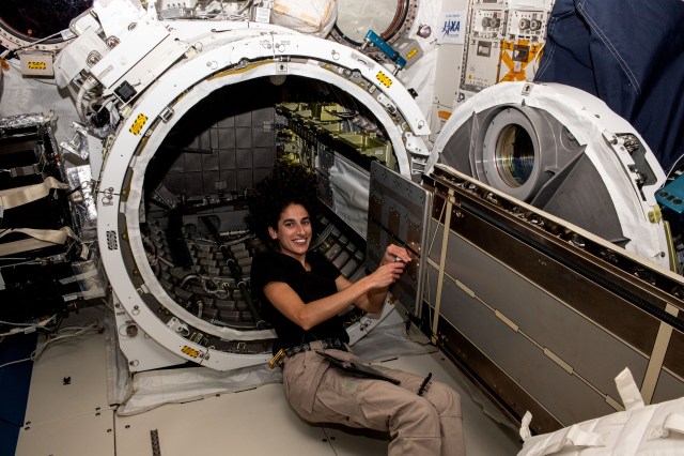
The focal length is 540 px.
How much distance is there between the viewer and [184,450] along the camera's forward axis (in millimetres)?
2908

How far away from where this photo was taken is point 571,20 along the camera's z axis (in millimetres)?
2576

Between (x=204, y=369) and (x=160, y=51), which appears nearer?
(x=160, y=51)

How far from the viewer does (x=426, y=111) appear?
4.48 meters

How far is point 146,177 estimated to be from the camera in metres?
5.00

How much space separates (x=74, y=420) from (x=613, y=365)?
2839 mm

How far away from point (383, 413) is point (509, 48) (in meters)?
2.32

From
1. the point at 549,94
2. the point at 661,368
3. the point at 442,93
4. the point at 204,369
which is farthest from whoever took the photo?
the point at 442,93

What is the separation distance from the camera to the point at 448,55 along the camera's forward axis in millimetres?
4141

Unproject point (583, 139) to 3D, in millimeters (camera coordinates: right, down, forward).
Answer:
(899, -329, 2029)

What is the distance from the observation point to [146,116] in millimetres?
2816

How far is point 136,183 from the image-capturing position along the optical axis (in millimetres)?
2939

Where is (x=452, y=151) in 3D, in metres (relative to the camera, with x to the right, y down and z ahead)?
(0.58, -0.40, 2.83)

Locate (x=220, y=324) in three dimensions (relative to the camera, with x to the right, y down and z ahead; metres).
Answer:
(-0.78, 0.62, 3.50)

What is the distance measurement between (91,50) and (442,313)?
7.87 feet

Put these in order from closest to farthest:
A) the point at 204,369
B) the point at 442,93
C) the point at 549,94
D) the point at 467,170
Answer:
1. the point at 549,94
2. the point at 467,170
3. the point at 204,369
4. the point at 442,93

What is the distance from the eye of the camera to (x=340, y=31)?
4.18 meters

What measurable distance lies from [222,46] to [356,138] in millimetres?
1167

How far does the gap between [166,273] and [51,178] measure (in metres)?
0.99

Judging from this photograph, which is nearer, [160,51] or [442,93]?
[160,51]

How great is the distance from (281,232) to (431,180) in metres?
0.86

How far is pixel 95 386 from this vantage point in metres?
3.41

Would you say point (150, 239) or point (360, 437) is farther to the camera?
point (150, 239)
